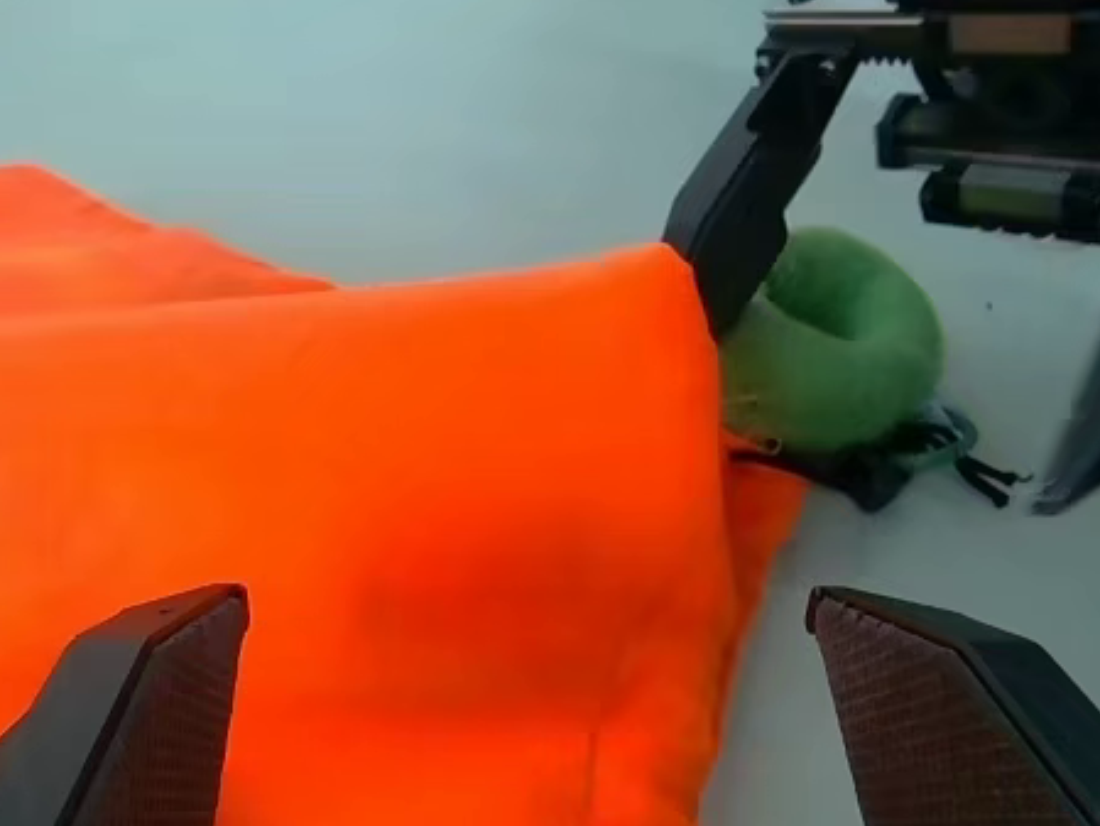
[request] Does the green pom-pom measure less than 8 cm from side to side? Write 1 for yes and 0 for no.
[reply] 1
